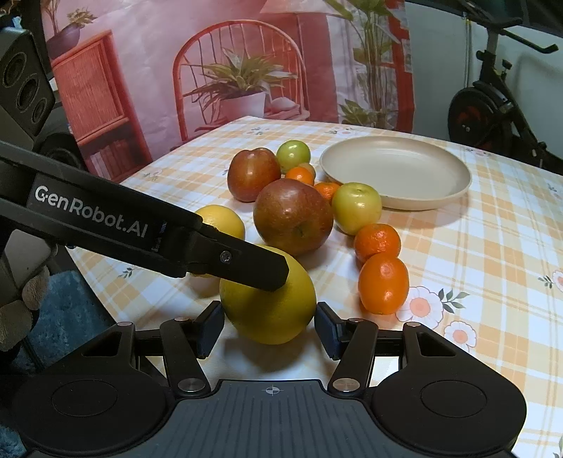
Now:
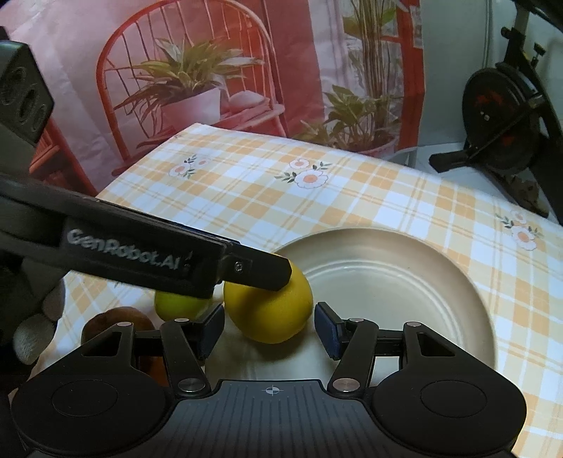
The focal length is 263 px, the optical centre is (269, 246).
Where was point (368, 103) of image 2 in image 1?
[371, 114]
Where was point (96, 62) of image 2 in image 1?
[174, 56]
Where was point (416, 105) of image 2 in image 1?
[408, 118]
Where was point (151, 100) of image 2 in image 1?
[213, 94]
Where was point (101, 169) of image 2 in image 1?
[162, 143]
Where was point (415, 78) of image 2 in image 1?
[406, 96]
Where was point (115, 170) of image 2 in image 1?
[173, 147]
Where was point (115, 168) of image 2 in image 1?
[174, 145]
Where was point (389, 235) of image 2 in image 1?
[397, 138]
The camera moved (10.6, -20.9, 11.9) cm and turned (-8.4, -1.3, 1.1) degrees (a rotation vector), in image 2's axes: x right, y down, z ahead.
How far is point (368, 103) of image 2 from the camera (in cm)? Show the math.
Same point in image 1: (371, 114)
Lens distortion: too large to triangulate
Depth ~ 64.0 cm
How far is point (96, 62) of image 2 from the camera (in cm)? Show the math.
Same point in image 1: (174, 56)
Lens distortion: too large to triangulate
Depth ~ 36.0 cm
